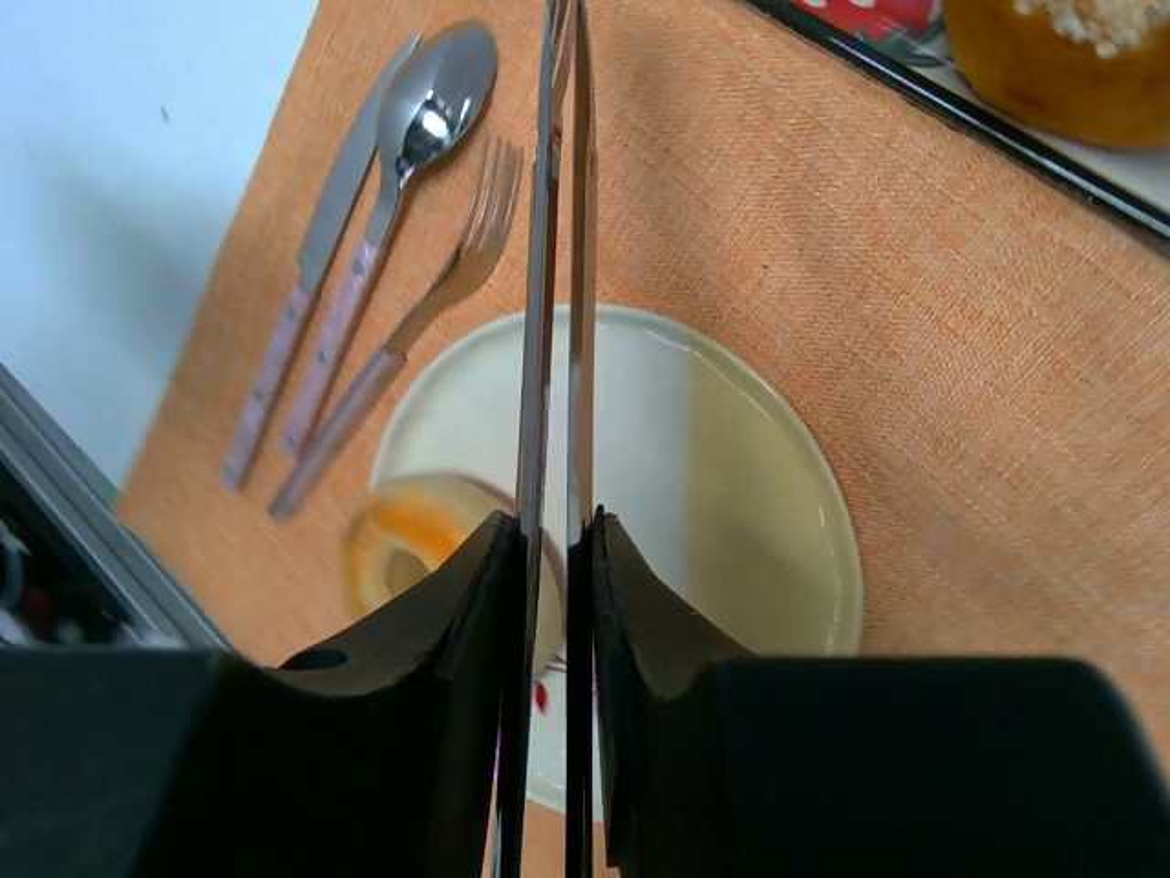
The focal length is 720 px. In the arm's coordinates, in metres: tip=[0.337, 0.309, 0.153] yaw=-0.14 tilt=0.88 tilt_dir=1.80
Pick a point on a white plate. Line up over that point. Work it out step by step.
White plate: at (713, 474)
Spot straight below the gripper: (702, 469)
Gap right in the picture ≈ 0.004 m
Gap up in the picture ≈ -0.002 m
Picture right, in the arm's axes = (cos(yaw), sin(yaw)) = (cos(-0.14), sin(-0.14)) = (0.990, -0.140)
Picture up, in the arm's axes = (-sin(yaw), cos(yaw)) = (0.140, 0.990)
Move = gap right · picture right + gap up · picture up = 0.004 · (0.990, -0.140) + (-0.002) · (0.140, 0.990) = (0.004, -0.003) m
Target = tip + move = (0.337, 0.309) + (0.004, -0.003) = (0.341, 0.306) m
Distance to move = √(0.004² + (-0.003)²) = 0.005 m
Lined up to begin with (within 0.02 m)? 0.005 < 0.02, so yes
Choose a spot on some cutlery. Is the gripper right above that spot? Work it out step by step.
Cutlery: at (441, 90)
Spot straight below the gripper: (702, 469)
Gap right in the picture ≈ -0.107 m
Gap up in the picture ≈ 0.146 m
Picture right, in the arm's axes = (cos(yaw), sin(yaw)) = (cos(-0.14), sin(-0.14)) = (0.990, -0.140)
Picture up, in the arm's axes = (-sin(yaw), cos(yaw)) = (0.140, 0.990)
Move = gap right · picture right + gap up · picture up = -0.107 · (0.990, -0.140) + 0.146 · (0.140, 0.990) = (-0.085, 0.160) m
Target = tip + move = (0.337, 0.309) + (-0.085, 0.160) = (0.252, 0.469) m
Distance to move = √((-0.085)² + 0.160²) = 0.181 m
Lined up (within 0.02 m)? 0.181 ≥ 0.02, so no
